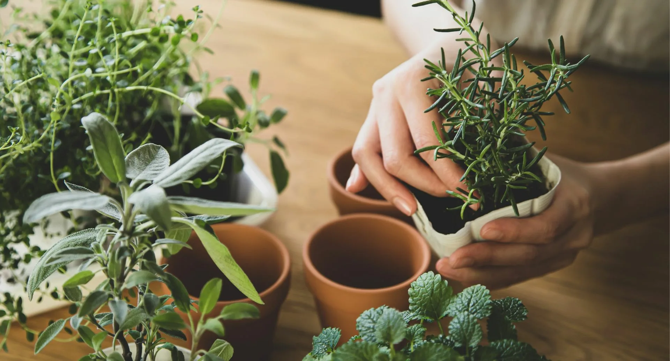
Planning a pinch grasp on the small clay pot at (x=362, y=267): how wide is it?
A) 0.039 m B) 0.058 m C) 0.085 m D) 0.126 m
C)
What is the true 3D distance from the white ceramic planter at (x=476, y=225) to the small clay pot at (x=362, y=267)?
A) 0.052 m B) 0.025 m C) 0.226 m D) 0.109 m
D)
